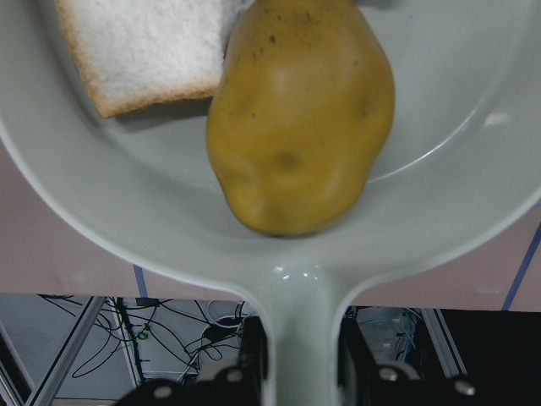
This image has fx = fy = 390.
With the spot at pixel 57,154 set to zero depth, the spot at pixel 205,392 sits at -4 centimeters.
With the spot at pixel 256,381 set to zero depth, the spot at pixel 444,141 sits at 5 centimeters.
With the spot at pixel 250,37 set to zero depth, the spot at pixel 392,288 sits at 35 centimeters.
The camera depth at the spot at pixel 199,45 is 16 centimeters.
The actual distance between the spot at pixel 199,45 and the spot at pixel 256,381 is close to 13 centimeters.
